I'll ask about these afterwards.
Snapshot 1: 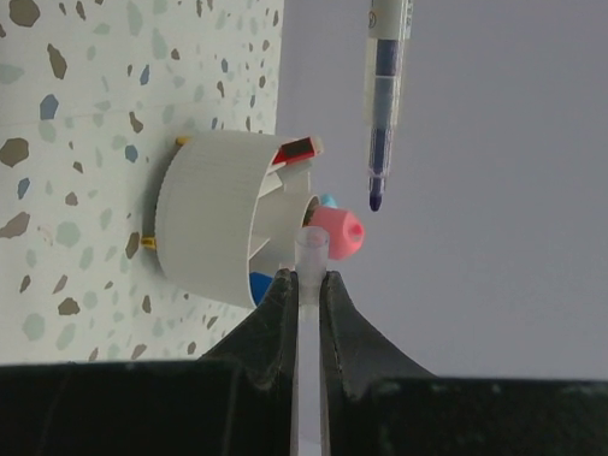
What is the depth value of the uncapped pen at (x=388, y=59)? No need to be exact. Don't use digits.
Eleven centimetres
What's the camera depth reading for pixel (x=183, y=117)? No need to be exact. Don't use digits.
Forty centimetres
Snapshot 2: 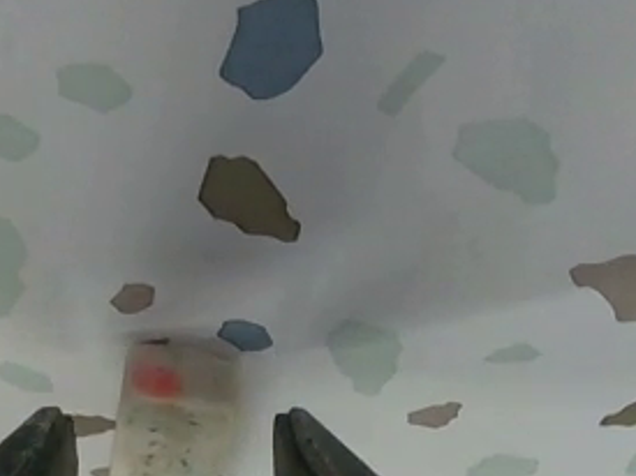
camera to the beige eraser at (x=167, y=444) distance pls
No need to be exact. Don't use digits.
Sixteen centimetres
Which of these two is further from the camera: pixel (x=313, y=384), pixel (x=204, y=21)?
Pixel (x=313, y=384)
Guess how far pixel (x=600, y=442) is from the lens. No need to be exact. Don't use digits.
Eighteen centimetres
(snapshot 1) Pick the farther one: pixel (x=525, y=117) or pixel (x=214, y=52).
Pixel (x=525, y=117)
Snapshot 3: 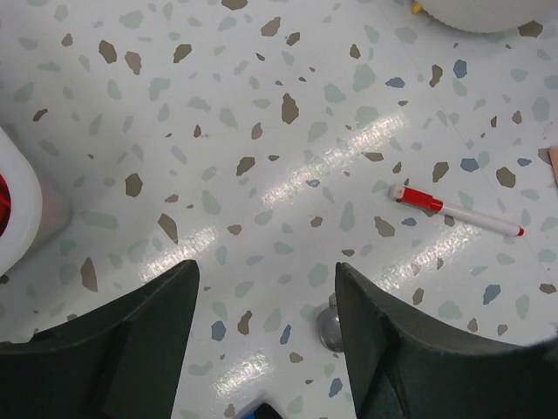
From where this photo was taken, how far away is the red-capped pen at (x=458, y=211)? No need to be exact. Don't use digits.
Twenty-seven centimetres
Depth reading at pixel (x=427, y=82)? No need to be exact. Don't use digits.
Twenty-eight centimetres
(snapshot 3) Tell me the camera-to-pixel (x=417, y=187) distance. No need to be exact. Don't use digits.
Twenty-eight centimetres
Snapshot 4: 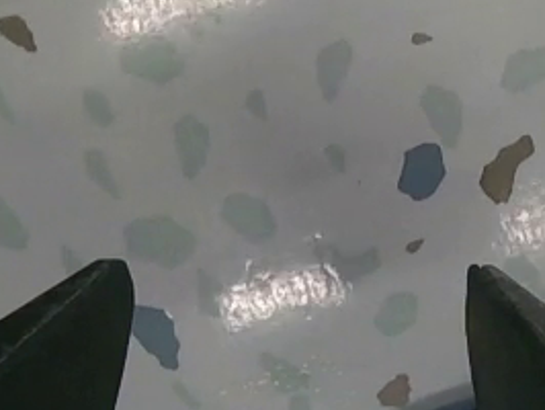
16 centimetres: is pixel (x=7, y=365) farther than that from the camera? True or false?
False
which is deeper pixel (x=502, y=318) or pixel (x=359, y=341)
Pixel (x=359, y=341)
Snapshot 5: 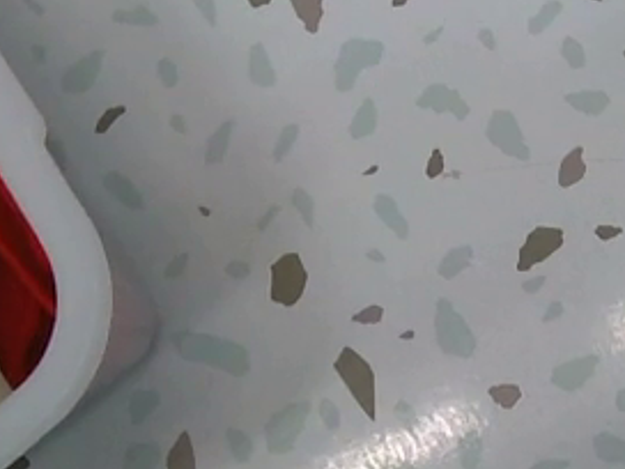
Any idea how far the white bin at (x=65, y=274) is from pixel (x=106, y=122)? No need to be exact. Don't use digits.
Fourteen centimetres
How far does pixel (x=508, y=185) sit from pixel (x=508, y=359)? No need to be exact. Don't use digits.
Six centimetres
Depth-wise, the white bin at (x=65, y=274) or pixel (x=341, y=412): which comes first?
The white bin at (x=65, y=274)
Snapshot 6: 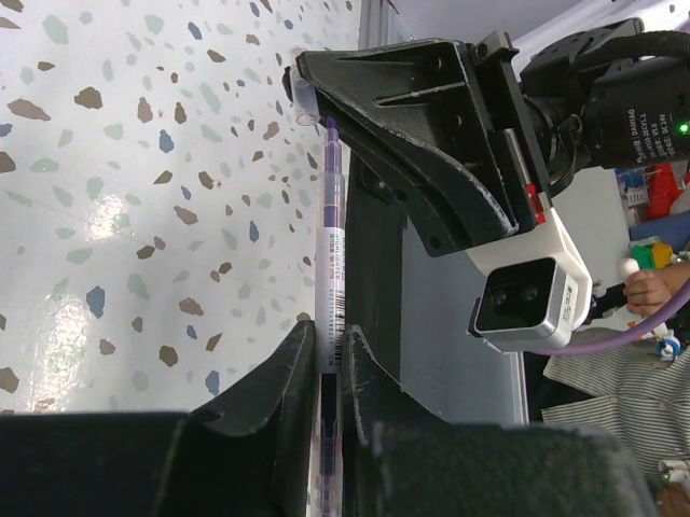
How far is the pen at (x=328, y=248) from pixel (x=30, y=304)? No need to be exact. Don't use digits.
Twenty centimetres
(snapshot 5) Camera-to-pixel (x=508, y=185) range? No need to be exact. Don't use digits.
Thirty-one centimetres
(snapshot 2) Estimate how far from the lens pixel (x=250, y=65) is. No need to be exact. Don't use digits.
Twelve centimetres
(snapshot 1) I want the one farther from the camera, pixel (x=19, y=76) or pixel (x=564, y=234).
Pixel (x=564, y=234)
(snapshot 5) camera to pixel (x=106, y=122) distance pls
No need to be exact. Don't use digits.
Thirty-seven centimetres
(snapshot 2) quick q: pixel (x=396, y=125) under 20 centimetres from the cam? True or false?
True
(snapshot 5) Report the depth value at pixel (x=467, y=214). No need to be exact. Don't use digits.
Thirty-one centimetres
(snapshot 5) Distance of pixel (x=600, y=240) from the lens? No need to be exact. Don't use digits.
Thirty centimetres
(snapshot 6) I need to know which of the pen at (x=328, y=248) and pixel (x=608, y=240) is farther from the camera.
Pixel (x=608, y=240)
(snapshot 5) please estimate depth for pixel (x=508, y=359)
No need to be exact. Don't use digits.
Thirty centimetres
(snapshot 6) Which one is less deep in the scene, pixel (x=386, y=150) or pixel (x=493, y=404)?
Pixel (x=386, y=150)
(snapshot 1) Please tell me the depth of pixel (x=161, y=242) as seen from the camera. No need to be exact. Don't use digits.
Thirty-seven centimetres
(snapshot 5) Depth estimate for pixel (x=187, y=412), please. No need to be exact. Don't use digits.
Thirty-four centimetres
